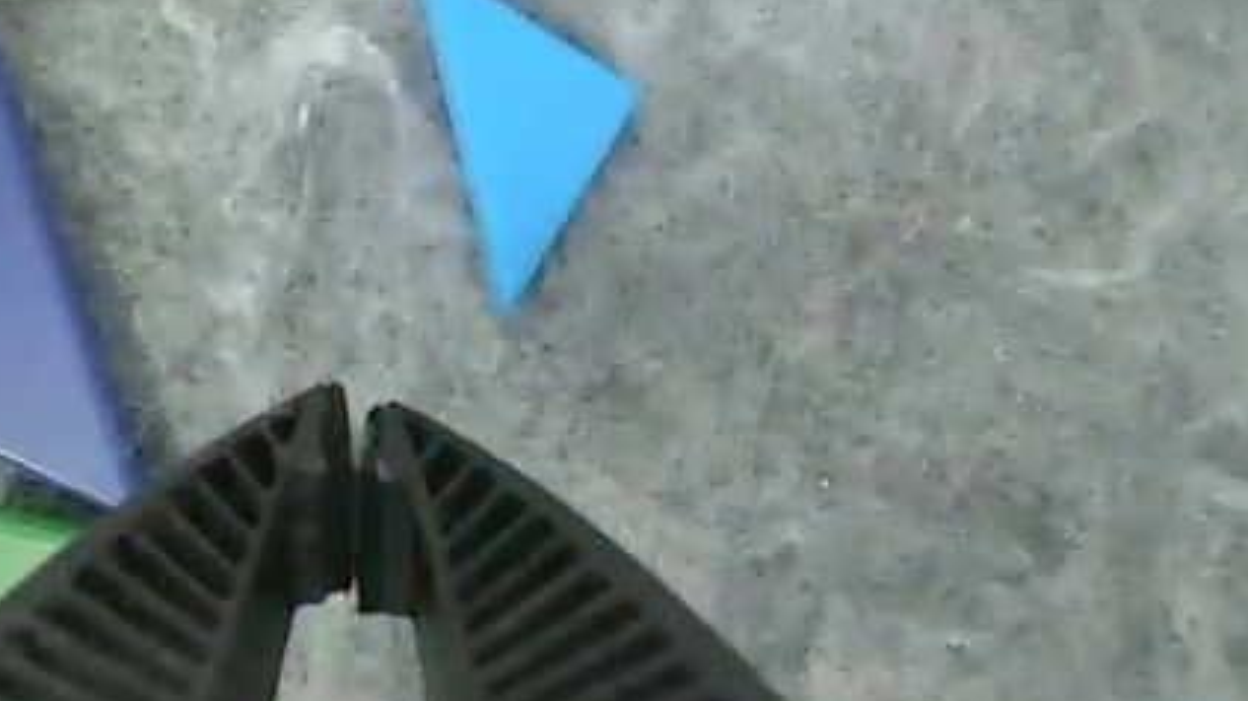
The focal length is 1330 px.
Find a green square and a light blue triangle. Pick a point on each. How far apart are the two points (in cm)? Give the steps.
Green square: pixel (1, 545), depth ≈ 16.7 cm
Light blue triangle: pixel (539, 110), depth ≈ 17.5 cm
Offset across the image ≈ 8.7 cm
Depth offset = 17.5 - 16.7 = 0.8 cm
Distance = sqrt(offset across the image^2 + depth offset^2) = sqrt(8.7^2 + 0.8^2) = 8.7 cm
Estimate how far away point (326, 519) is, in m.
0.12
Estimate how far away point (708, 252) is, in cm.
18.2
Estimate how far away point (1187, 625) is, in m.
0.18
